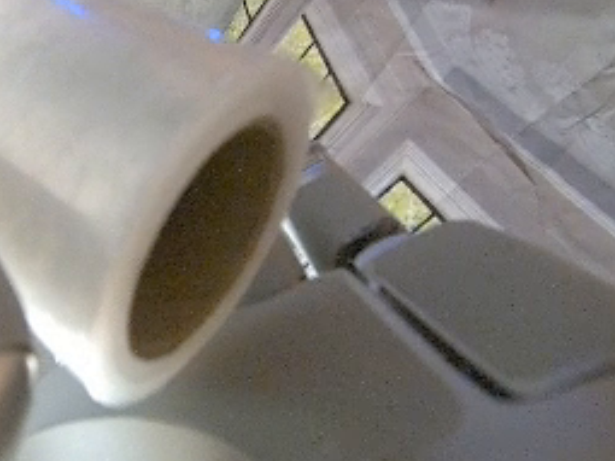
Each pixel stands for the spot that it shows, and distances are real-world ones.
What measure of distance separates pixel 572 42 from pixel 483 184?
15.3cm

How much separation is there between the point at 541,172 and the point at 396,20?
238 millimetres

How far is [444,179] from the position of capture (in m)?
0.679

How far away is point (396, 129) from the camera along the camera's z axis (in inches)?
28.14

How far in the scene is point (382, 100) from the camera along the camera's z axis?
2.399 ft

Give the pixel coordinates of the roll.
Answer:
(8, 97)

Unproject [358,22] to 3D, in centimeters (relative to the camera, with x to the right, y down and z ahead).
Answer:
(6.0, -25.5, 76.4)

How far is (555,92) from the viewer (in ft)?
2.140

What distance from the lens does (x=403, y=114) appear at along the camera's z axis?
714 mm

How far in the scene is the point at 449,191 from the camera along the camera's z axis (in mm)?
674

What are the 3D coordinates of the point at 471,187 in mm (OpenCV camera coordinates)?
(160, -46, 666)

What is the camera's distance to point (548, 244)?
62.5 cm

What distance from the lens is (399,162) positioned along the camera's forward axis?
706 mm
